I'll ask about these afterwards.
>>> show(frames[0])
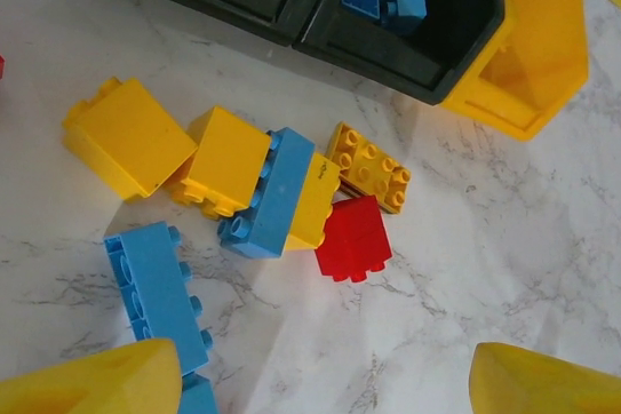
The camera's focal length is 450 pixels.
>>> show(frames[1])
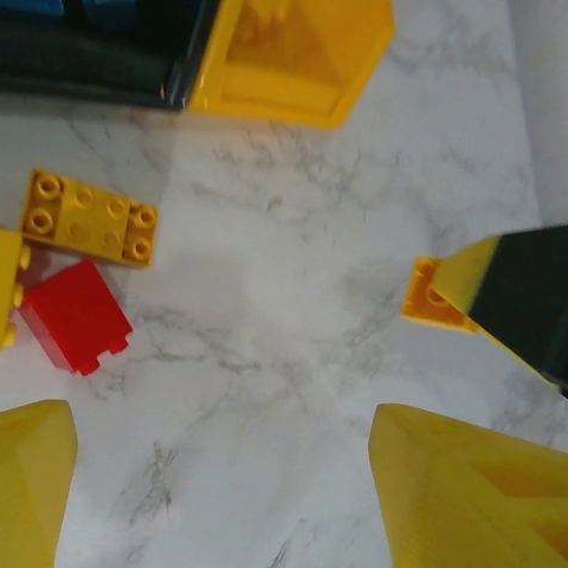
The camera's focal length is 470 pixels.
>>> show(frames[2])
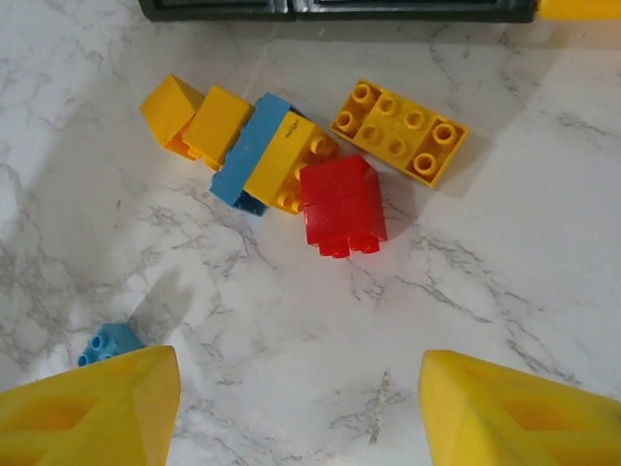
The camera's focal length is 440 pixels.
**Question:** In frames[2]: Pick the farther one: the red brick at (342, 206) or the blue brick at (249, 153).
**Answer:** In terms of distance to the camera, between the red brick at (342, 206) and the blue brick at (249, 153) the larger belongs to the blue brick.

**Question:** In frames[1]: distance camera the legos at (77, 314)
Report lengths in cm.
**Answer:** Seen from the camera, the legos at (77, 314) lies at a depth of 19.4 centimeters.

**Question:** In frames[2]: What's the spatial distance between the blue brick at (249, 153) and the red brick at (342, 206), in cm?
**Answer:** The distance from the blue brick at (249, 153) to the red brick at (342, 206) is 6.2 centimeters.

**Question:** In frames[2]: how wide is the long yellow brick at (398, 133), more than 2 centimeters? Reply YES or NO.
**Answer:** YES

